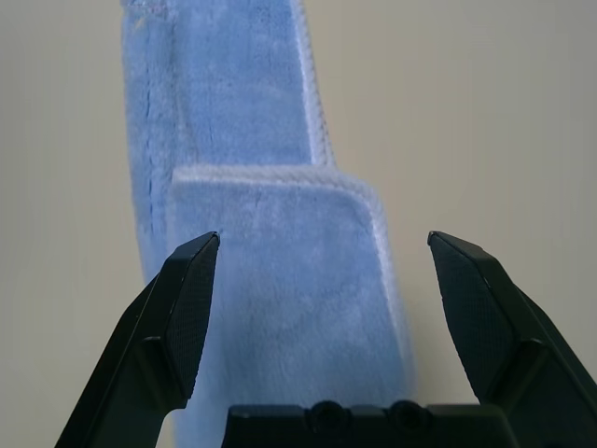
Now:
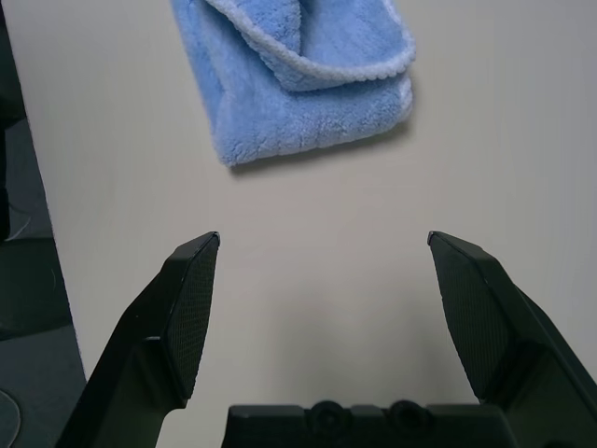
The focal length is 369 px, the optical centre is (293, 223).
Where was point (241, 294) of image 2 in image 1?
hidden
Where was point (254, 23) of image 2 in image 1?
moved
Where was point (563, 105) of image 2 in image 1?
[493, 196]
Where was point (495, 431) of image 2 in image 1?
on the gripper
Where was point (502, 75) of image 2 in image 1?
[441, 153]
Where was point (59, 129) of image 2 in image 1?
out of view
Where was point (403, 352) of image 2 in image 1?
hidden
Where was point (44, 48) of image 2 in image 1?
out of view
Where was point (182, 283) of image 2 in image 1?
on the gripper
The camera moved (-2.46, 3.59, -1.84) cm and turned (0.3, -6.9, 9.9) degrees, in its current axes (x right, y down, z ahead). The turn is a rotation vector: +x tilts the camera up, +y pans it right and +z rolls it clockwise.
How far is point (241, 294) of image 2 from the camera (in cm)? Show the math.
In image 1: hidden, so can't triangulate
Estimated depth ≈ 22.4 cm
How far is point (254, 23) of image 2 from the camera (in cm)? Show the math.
In image 1: it moved, so can't triangulate
Estimated depth ≈ 20.6 cm
